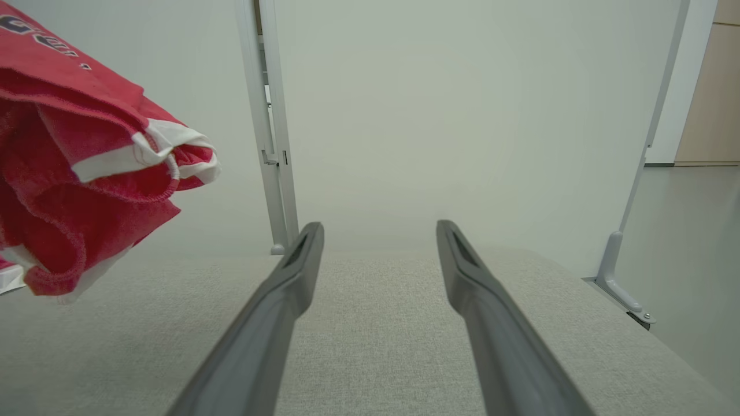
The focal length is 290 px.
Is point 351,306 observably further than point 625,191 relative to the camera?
No

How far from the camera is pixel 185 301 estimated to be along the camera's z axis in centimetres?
36.0

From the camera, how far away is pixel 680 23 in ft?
2.17

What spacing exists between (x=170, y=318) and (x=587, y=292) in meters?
0.53

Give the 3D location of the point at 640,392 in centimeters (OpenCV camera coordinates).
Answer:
(23.7, 16.3, 23.7)

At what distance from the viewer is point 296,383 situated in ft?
0.83

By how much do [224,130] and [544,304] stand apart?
0.74 m

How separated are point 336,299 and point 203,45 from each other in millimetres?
649

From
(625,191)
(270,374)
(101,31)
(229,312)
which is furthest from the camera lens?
(625,191)

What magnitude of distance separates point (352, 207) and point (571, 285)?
503 millimetres

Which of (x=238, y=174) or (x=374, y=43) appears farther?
(x=238, y=174)

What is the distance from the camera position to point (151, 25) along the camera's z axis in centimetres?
61.3

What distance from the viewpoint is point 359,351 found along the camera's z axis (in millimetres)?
284

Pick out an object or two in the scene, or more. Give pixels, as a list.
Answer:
- garment (87, 174)

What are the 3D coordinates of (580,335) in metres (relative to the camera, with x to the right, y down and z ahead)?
(0.227, 0.139, 0.303)

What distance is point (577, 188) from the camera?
2.542 ft

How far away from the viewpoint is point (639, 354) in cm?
27.7

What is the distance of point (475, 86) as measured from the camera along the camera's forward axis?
2.219 ft
